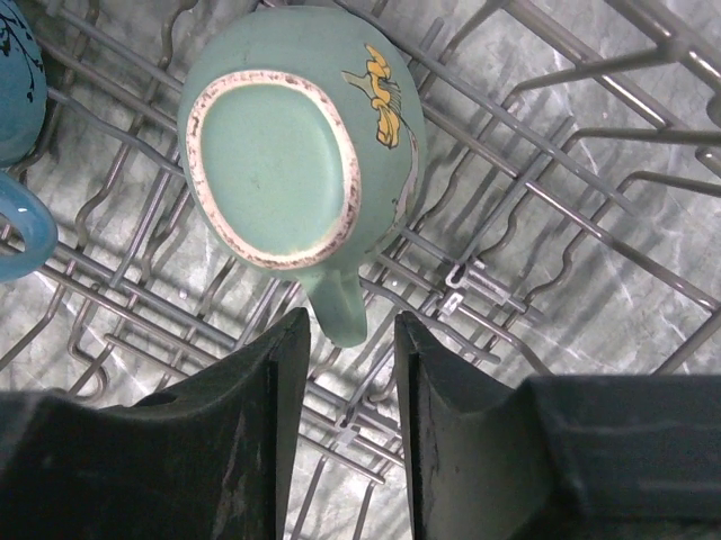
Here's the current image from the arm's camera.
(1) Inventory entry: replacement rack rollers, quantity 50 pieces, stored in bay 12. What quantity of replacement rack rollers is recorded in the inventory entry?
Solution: The recorded quantity is 50 pieces.
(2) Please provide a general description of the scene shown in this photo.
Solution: The photo looks down on a grey wire rack, which resembles a dishwasher rack, above a mottled grey surface. A pale green mug with a yellow design on its side lies with its base facing the camera, and part of a blue item with a looped handle is visible at the left edge. Two black gripper fingers extend into view from the bottom, on either side of the end of the green mug's handle.
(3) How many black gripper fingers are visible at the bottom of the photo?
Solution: There are two black gripper fingers.
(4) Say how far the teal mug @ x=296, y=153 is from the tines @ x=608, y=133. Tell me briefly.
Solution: About 4.5 inches.
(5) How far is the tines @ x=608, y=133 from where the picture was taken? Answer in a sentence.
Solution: Its depth is about 6.0 inches.
